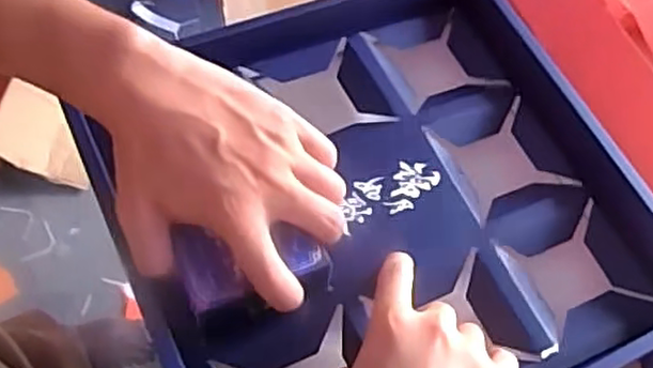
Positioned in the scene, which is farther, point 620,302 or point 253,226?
point 620,302

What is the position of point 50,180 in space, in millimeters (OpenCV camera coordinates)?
(-507, -1, 1349)

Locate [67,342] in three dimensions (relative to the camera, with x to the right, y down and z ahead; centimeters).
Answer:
(-21.8, 13.7, 60.2)

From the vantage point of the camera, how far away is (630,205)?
1.543 ft

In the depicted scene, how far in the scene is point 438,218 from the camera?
46.8 centimetres

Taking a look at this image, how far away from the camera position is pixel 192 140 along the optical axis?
0.40m

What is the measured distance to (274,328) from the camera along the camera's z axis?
1.391 ft

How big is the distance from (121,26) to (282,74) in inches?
5.65

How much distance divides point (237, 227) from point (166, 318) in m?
0.07

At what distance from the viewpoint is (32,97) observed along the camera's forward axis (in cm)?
140.3

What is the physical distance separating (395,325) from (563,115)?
24.0 cm

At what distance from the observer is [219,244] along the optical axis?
0.42 metres

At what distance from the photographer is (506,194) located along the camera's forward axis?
49.1 cm

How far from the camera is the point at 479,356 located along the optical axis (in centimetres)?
35.8

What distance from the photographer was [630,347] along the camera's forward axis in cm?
39.8

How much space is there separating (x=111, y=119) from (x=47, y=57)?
0.167 ft

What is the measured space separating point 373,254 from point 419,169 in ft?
0.24

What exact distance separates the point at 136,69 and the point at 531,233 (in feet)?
0.91

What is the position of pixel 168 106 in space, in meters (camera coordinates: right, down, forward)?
(-0.085, -0.041, 0.395)
